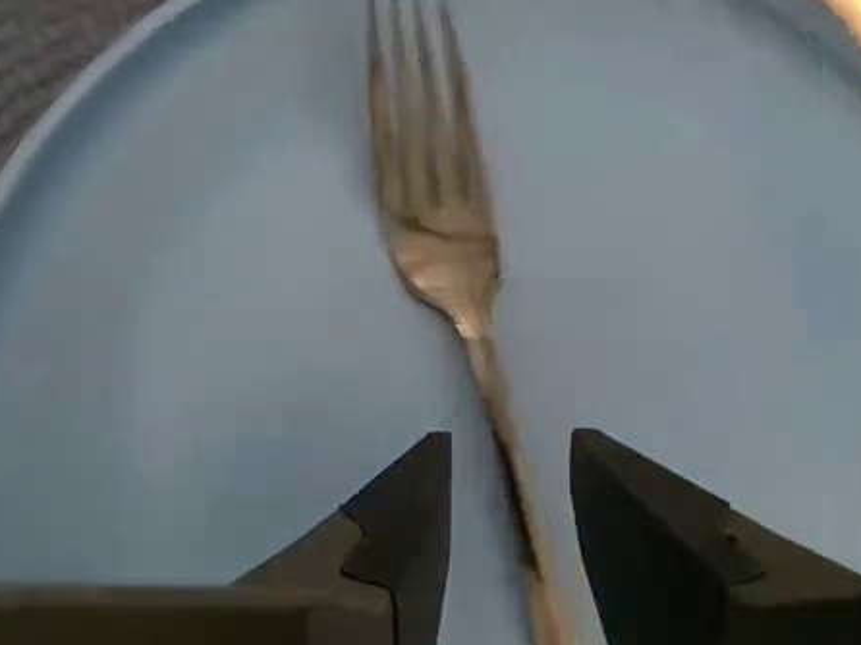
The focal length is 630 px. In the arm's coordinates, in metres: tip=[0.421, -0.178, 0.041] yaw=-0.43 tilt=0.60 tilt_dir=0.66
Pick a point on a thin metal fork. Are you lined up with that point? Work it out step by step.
Thin metal fork: at (437, 232)
Where the gripper would land if lowered vertically: (454, 464)
Offset right in the image ≈ -0.005 m
Offset up in the image ≈ 0.054 m
Image right, in the arm's axes = (cos(yaw), sin(yaw)) = (cos(-0.43), sin(-0.43)) = (0.909, -0.417)
Image up, in the arm's axes = (-sin(yaw), cos(yaw)) = (0.417, 0.909)
Move = offset right × image right + offset up × image up = -0.005 × (0.909, -0.417) + 0.054 × (0.417, 0.909) = (0.018, 0.051) m
Target = tip + move = (0.421, -0.178) + (0.018, 0.051) = (0.439, -0.127) m
Distance to move = √(0.018² + 0.051²) = 0.054 m
Lined up (within 0.02 m)? 0.054 ≥ 0.02, so no
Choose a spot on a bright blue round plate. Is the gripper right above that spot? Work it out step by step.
Bright blue round plate: at (124, 367)
Where the gripper would land if lowered vertically: (454, 464)
Offset right in the image ≈ -0.069 m
Offset up in the image ≈ 0.019 m
Image right, in the arm's axes = (cos(yaw), sin(yaw)) = (cos(-0.43), sin(-0.43)) = (0.909, -0.417)
Image up, in the arm's axes = (-sin(yaw), cos(yaw)) = (0.417, 0.909)
Move = offset right × image right + offset up × image up = -0.069 × (0.909, -0.417) + 0.019 × (0.417, 0.909) = (-0.055, 0.046) m
Target = tip + move = (0.421, -0.178) + (-0.055, 0.046) = (0.366, -0.132) m
Distance to move = √((-0.055)² + 0.046²) = 0.072 m
Lined up (within 0.02 m)? 0.072 ≥ 0.02, so no
